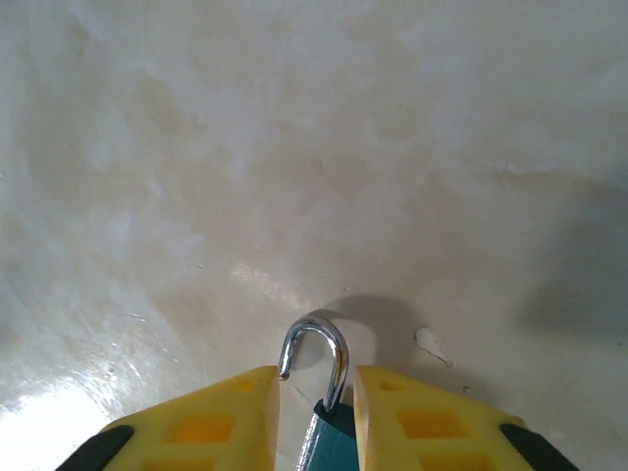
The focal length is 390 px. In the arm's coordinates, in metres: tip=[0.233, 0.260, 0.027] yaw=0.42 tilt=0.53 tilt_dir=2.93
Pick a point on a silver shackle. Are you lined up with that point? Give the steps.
Silver shackle: pixel (327, 334)
Spot straight below the gripper: (338, 361)
Offset right in the image ≈ -0.004 m
Offset up in the image ≈ 0.007 m
Image right, in the arm's axes = (cos(yaw), sin(yaw)) = (cos(0.42), sin(0.42)) = (0.913, 0.408)
Image up, in the arm's axes = (-sin(yaw), cos(yaw)) = (-0.408, 0.913)
Move = offset right × image right + offset up × image up = -0.004 × (0.913, 0.408) + 0.007 × (-0.408, 0.913) = (-0.007, 0.005) m
Goal = tip + move = (0.233, 0.260) + (-0.007, 0.005) = (0.226, 0.265) m
Length of the move = √((-0.007)² + 0.005²) = 0.009 m
Lined up (within 0.02 m)? 0.009 < 0.02, so yes
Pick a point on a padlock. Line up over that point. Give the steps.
Padlock: pixel (332, 444)
Spot straight below the gripper: (338, 361)
Offset right in the image ≈ 0.000 m
Offset up in the image ≈ -0.021 m
Image right, in the arm's axes = (cos(yaw), sin(yaw)) = (cos(0.42), sin(0.42)) = (0.913, 0.408)
Image up, in the arm's axes = (-sin(yaw), cos(yaw)) = (-0.408, 0.913)
Move = offset right × image right + offset up × image up = 0.000 × (0.913, 0.408) + (-0.021) × (-0.408, 0.913) = (0.009, -0.019) m
Goal = tip + move = (0.233, 0.260) + (0.009, -0.019) = (0.242, 0.241) m
Length of the move = √(0.009² + (-0.019)²) = 0.021 m
Lined up before the move (within 0.02 m)? 0.021 ≥ 0.02, so no
